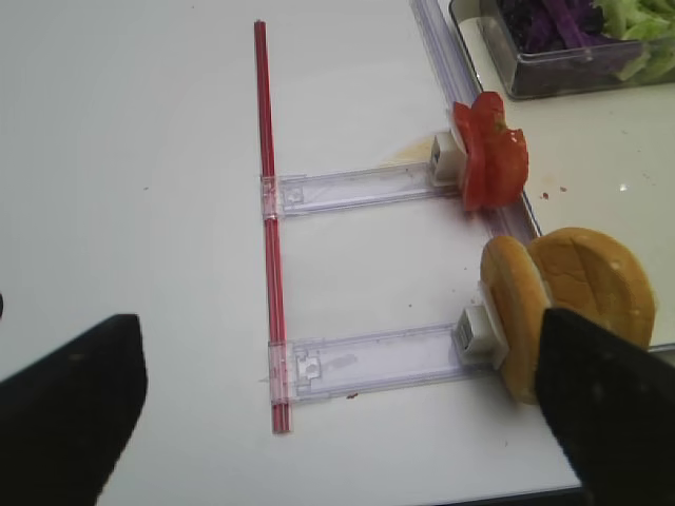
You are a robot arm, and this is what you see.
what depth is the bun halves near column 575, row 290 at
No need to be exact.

11in

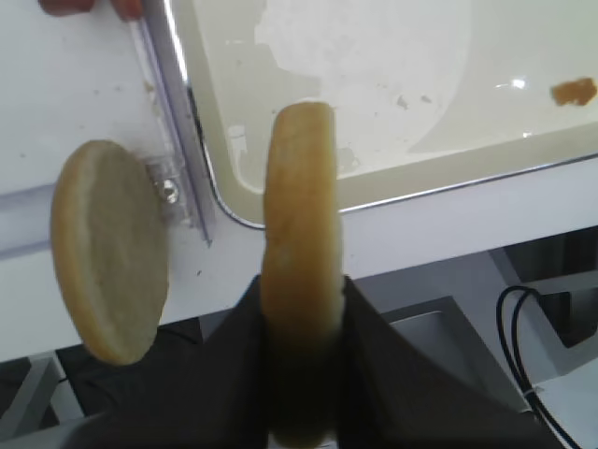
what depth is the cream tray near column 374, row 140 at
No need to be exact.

10in

